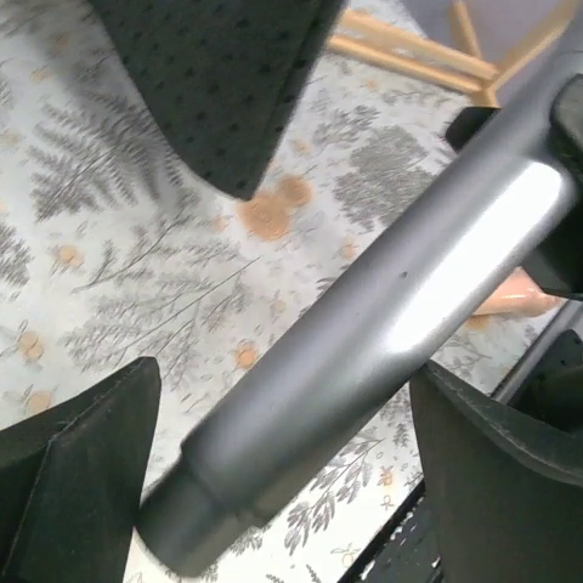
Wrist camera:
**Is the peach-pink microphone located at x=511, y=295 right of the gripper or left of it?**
Right.

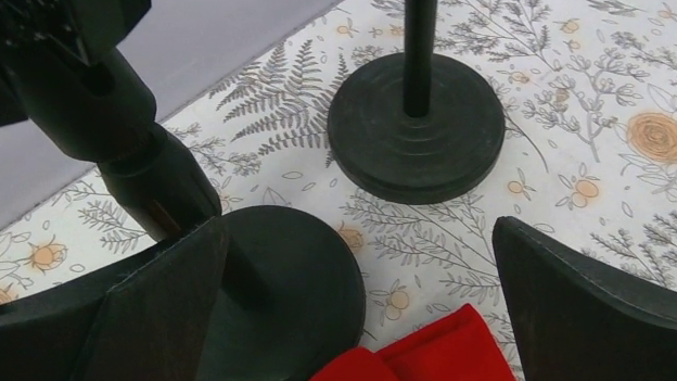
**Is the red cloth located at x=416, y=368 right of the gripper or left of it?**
Right.

